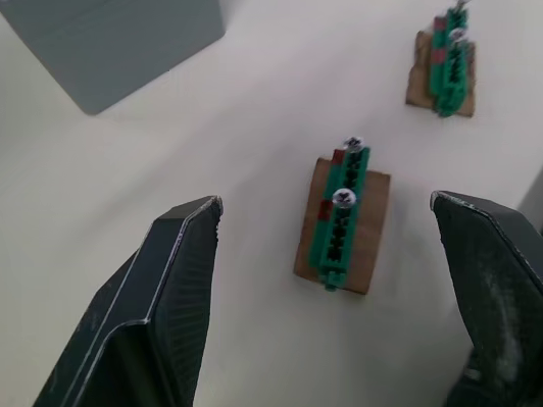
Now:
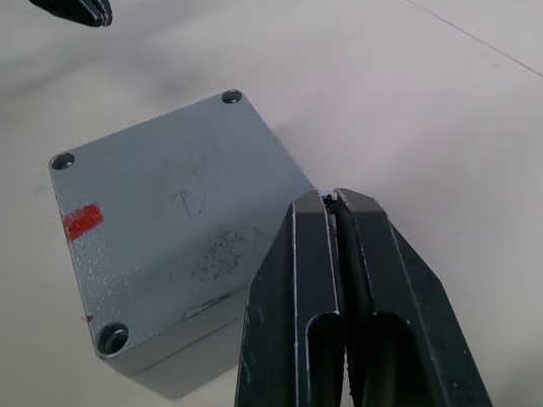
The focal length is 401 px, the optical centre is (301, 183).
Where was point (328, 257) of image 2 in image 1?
on the gripper
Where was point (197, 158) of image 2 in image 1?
out of view
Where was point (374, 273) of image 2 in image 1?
on the gripper
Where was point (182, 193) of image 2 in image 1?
out of view
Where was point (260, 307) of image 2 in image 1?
on the gripper
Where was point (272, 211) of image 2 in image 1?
out of view
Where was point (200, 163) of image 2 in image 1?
out of view
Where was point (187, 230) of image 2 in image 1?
out of view
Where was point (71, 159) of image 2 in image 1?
out of view
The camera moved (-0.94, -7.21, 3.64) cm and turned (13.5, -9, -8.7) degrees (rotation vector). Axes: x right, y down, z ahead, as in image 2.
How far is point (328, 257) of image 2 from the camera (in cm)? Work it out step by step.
Same point in image 1: it moves with the camera, so can't triangulate
Depth by eye: about 6.9 cm
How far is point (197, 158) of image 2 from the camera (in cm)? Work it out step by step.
Same point in image 1: out of view, so can't triangulate
Depth by eye: about 13.0 cm
